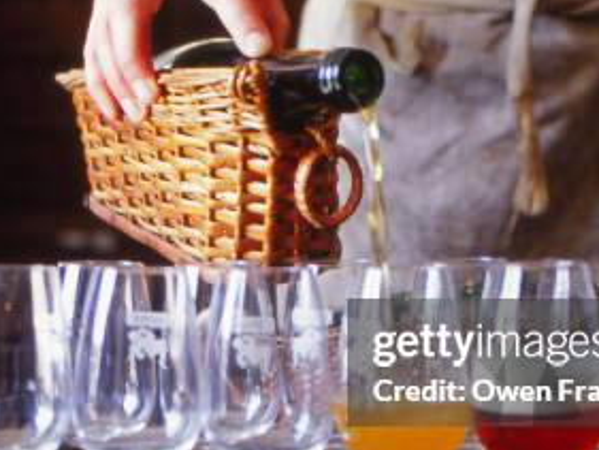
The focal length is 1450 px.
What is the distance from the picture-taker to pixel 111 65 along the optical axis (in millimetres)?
1349

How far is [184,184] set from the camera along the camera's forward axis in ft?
4.17

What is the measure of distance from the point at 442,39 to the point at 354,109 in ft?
2.20

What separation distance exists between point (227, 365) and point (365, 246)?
0.85 meters

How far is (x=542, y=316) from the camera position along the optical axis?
3.58 ft

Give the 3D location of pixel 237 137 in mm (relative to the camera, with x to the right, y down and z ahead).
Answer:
(-51, -72, 1198)

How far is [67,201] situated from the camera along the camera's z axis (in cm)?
373

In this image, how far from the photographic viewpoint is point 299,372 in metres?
1.02

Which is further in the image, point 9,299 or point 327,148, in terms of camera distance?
point 327,148

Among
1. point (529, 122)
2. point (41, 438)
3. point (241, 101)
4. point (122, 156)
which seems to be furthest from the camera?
point (529, 122)

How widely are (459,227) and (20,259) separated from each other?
217cm

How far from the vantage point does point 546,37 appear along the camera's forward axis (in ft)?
5.87

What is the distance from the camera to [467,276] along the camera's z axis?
112 centimetres

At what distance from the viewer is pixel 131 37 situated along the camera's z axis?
1.33 metres

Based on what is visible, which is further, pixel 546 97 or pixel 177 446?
pixel 546 97

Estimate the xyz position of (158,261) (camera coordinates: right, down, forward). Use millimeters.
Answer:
(-337, 87, 3473)

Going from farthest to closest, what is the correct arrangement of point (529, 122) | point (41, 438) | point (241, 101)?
point (529, 122), point (241, 101), point (41, 438)

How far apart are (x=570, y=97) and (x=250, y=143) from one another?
71 centimetres

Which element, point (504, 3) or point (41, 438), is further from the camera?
point (504, 3)

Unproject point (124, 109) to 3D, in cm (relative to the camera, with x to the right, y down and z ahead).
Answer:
(-16, -11, 135)

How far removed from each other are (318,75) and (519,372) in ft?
0.93

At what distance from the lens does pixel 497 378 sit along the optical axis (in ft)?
3.48

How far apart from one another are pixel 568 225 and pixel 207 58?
0.59m
